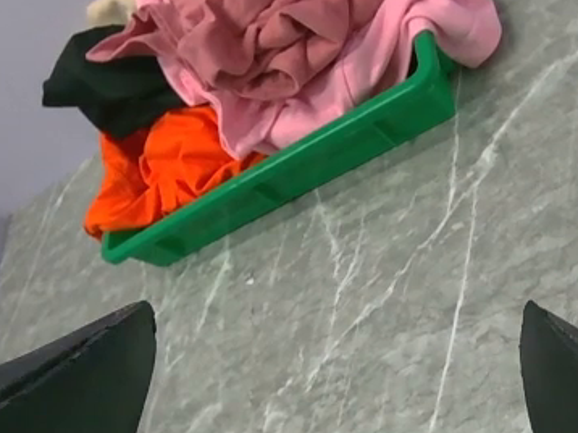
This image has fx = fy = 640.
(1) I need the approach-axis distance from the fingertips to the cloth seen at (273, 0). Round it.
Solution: 14 in
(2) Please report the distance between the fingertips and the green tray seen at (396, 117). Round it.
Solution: 13 in
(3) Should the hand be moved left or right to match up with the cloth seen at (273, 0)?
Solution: Left
